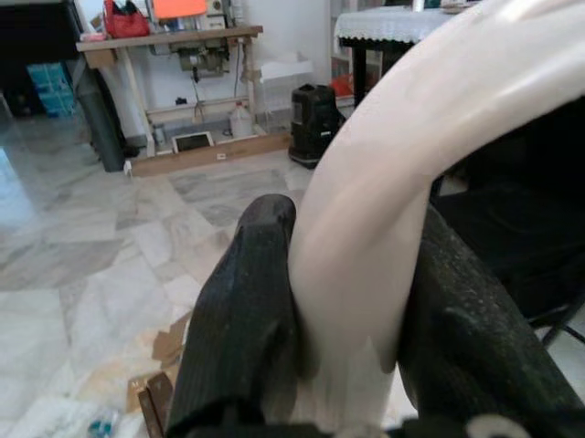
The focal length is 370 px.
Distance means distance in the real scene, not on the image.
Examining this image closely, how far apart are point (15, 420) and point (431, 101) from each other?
122.7 cm

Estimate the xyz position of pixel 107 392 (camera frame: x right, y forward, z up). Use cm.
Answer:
(-48.7, 96.4, -46.7)

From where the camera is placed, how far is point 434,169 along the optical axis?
89mm

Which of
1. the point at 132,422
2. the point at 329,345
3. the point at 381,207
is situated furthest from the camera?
the point at 132,422

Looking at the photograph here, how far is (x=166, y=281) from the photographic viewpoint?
1.33 metres

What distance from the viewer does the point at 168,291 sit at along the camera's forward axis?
1.29 m

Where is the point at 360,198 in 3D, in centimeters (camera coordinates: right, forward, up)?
(1.6, 9.1, 0.4)

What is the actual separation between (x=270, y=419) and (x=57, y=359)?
1.25 meters

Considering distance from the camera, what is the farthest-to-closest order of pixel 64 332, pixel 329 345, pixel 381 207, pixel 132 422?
pixel 64 332, pixel 132 422, pixel 381 207, pixel 329 345

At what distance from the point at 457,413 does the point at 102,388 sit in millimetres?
1120

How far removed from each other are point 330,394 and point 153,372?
42.08 inches

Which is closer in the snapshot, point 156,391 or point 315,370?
point 315,370

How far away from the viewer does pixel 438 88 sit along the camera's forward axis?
0.08m

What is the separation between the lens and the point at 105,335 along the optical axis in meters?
1.13

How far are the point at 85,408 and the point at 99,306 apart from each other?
0.38 meters

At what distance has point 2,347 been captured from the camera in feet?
3.68

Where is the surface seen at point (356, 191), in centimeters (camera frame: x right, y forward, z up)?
(1.6, 9.2, 0.6)

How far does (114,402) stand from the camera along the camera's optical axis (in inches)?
37.03

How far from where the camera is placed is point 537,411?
0.267 ft

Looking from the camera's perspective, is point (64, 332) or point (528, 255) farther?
point (64, 332)

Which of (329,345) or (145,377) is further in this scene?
(145,377)

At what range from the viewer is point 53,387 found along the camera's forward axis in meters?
0.99

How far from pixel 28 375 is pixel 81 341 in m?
0.14
